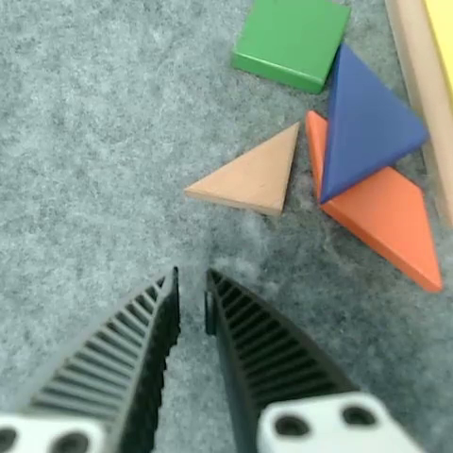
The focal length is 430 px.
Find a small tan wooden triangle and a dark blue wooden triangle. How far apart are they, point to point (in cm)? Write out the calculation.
Small tan wooden triangle: pixel (255, 178), depth ≈ 14.6 cm
Dark blue wooden triangle: pixel (363, 124), depth ≈ 14.6 cm
Offset across the image ≈ 4.1 cm
Depth offset = 14.6 − 14.6 = 0.0 cm
Distance = √(offset across the image² + depth offset²) = √(4.1² + 0.0²) = 4.1 cm
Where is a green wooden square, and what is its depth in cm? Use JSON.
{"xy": [293, 39], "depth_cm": 15.7}
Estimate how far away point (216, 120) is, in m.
0.164
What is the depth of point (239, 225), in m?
0.155
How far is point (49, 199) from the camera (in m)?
0.162
